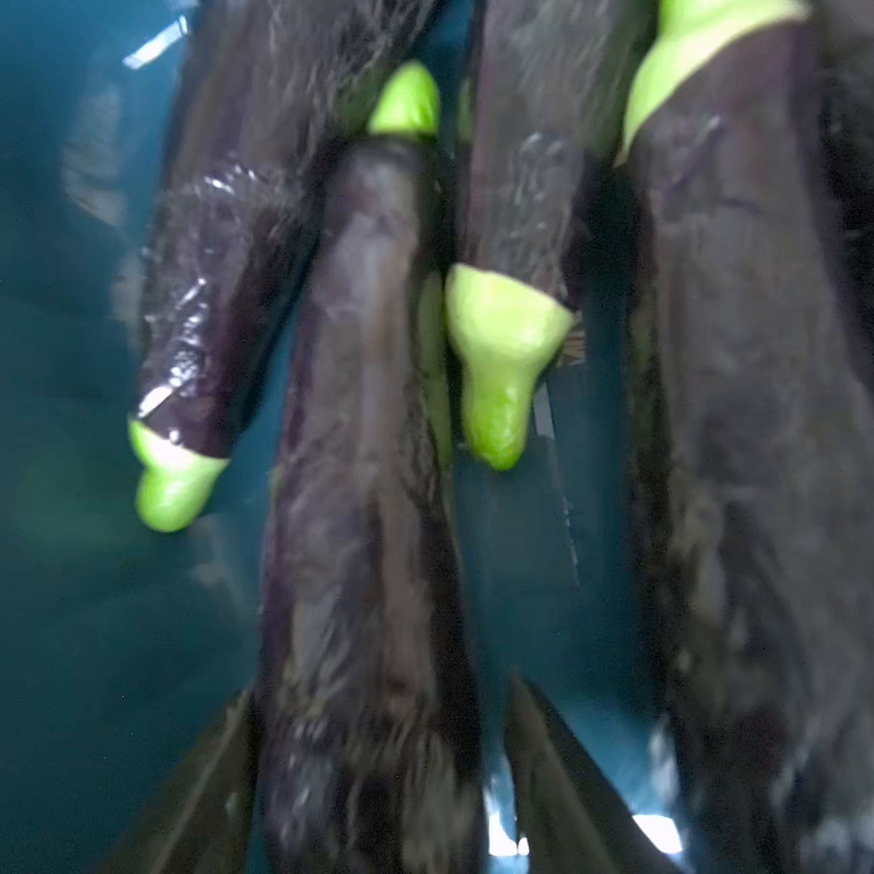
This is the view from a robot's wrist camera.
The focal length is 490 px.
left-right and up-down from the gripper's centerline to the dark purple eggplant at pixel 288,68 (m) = left: 0.02 / up: 0.10
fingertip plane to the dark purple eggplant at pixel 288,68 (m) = 0.04
